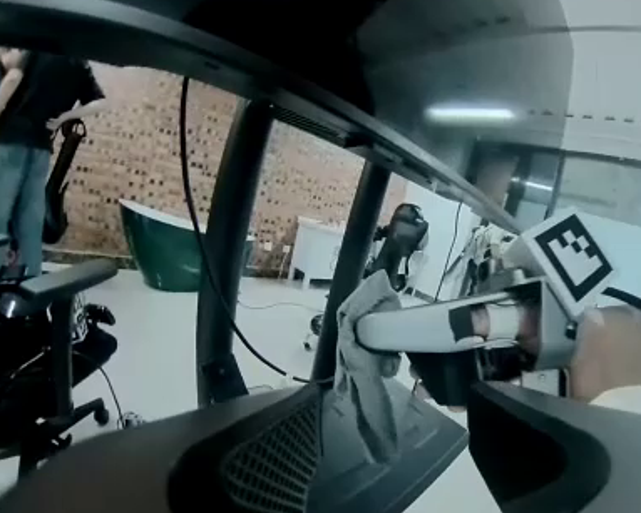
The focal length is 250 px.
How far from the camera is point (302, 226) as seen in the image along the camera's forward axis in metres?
3.25

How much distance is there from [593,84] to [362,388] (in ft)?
10.69

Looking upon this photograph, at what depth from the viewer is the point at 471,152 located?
27.6cm

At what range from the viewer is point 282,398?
3.14 inches

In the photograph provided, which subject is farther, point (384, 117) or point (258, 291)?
point (258, 291)

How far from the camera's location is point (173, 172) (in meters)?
2.45

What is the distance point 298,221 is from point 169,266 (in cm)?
158.3

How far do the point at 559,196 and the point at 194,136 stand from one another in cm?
434.0

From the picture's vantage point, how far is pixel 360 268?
0.43 metres

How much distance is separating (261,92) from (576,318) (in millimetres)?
266

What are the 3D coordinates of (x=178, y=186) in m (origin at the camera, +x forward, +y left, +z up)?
(2.508, 1.451, 0.691)

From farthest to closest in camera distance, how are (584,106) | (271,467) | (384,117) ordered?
(584,106) > (384,117) > (271,467)

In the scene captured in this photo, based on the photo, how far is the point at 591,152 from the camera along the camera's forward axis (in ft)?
6.08

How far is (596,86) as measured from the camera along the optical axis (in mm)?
1219

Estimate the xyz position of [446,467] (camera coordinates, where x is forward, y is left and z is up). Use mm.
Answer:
(279, -166, -323)

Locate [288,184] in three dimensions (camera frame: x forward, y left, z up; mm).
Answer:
(3085, 400, 861)

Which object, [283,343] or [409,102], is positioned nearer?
[409,102]

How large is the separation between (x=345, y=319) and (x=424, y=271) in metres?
3.78

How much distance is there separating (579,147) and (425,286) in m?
2.95

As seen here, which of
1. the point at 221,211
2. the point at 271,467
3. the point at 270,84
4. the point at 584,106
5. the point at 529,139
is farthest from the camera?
the point at 584,106

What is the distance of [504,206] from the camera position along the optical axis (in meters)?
0.37

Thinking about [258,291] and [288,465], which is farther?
[258,291]

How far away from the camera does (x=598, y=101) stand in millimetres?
1366
